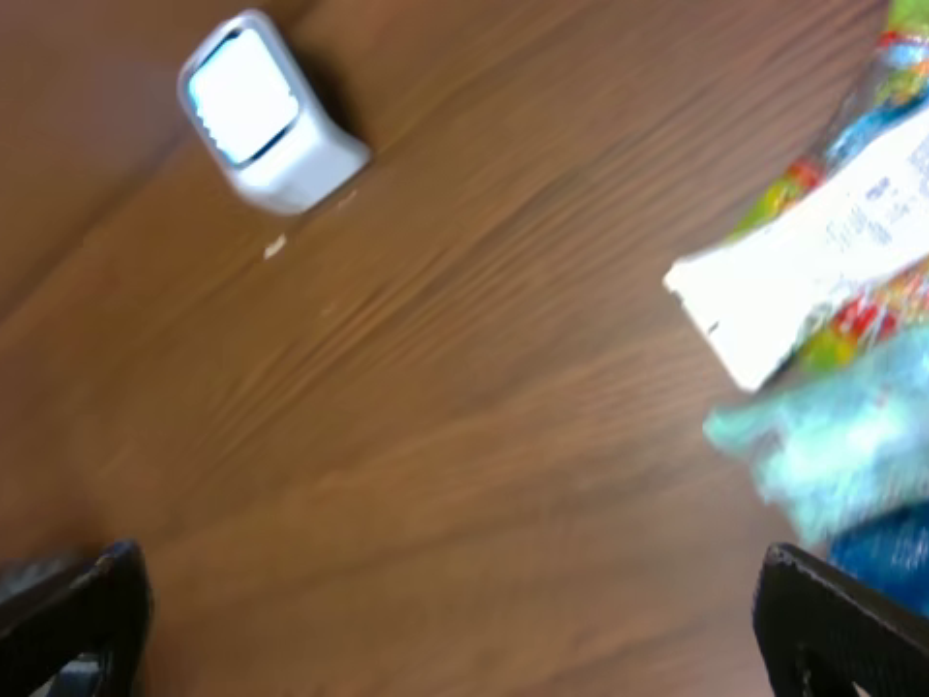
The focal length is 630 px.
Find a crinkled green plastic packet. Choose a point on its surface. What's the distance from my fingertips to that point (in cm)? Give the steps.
Where the fingertips would meet: at (447, 576), depth ≈ 9.5 cm
Crinkled green plastic packet: at (873, 438), depth ≈ 28.8 cm
Ahead = object depth − fingertip depth = 28.8 − 9.5 = 19.3 cm
Right of the fingertips ≈ 19.6 cm
Down from the fingertips ≈ 0.8 cm
Distance = √(ahead² + right² + down²) = √(19.3² + 19.6² + 0.8²) = 27.5 cm
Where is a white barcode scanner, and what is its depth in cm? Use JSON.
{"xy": [289, 155], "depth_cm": 46.6}
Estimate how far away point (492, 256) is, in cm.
43.8
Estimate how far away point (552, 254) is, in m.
0.414
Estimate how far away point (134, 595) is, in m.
0.091
